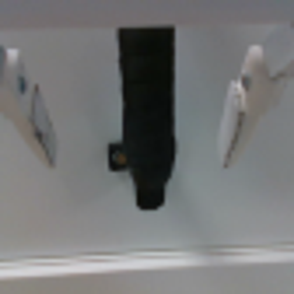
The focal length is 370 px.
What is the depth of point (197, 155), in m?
0.28
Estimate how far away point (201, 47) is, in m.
0.25
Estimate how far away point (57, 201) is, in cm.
29.6
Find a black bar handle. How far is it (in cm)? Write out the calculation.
Pixel: (148, 110)
Endpoints: (124, 119), (173, 119)
Apparent size = 173 - 124 = 49 px
Actual size ≈ 2.6 cm
Depth = focal length · actual size / apparent size = 370 · 2.6 / 49 = 19.6 cm
